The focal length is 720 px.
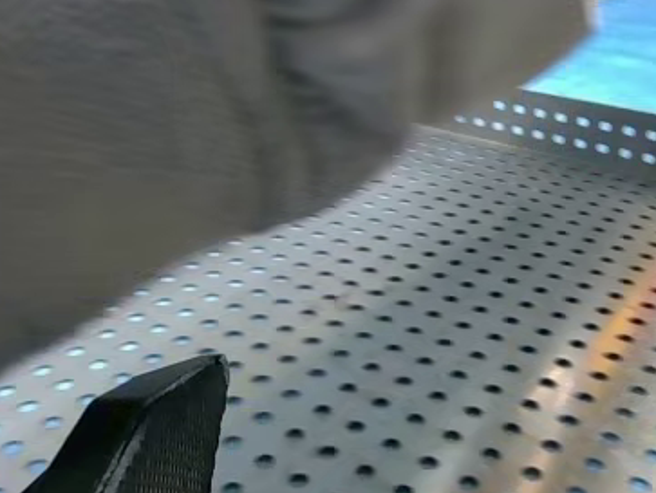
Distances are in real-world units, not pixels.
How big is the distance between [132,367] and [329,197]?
0.675 ft

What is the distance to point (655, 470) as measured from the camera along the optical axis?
8.88 inches

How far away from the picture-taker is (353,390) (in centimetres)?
26.9

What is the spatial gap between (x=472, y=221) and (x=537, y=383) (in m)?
0.139

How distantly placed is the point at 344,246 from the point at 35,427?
166 mm

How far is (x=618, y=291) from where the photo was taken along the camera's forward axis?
0.321 metres

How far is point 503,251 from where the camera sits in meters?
0.357

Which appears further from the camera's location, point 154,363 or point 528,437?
point 154,363

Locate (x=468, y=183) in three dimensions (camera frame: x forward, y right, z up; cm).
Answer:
(43.4, 8.6, 3.8)

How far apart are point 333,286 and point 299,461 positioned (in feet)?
0.357

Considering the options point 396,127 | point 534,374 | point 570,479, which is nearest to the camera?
point 396,127

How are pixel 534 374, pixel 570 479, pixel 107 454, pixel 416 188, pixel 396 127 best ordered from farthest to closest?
pixel 416 188 → pixel 534 374 → pixel 570 479 → pixel 396 127 → pixel 107 454

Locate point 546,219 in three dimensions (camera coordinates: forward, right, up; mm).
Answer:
(389, 121, 15)

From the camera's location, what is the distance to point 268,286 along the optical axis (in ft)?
1.102

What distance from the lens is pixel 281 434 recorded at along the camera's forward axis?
9.90 inches

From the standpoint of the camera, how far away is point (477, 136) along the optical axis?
50.1cm

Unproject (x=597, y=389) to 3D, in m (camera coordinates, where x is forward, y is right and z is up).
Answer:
(0.262, 0.102, -0.054)

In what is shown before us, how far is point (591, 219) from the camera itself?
38.8cm

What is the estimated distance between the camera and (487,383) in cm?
26.9

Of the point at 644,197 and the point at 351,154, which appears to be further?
the point at 644,197

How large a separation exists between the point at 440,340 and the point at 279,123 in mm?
220

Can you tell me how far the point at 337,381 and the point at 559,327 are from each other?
0.326ft

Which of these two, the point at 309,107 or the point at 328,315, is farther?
the point at 328,315
